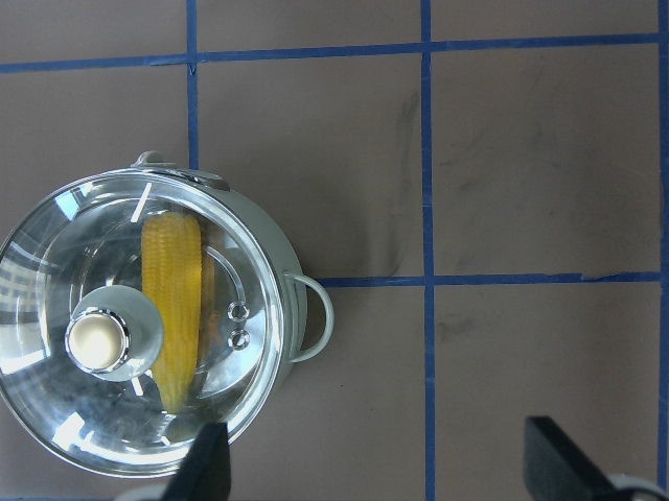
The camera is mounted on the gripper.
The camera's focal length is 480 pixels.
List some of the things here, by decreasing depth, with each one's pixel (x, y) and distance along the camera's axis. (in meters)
- yellow corn cob: [170, 241]; 0.415 m
- glass pot lid: [138, 311]; 0.341 m

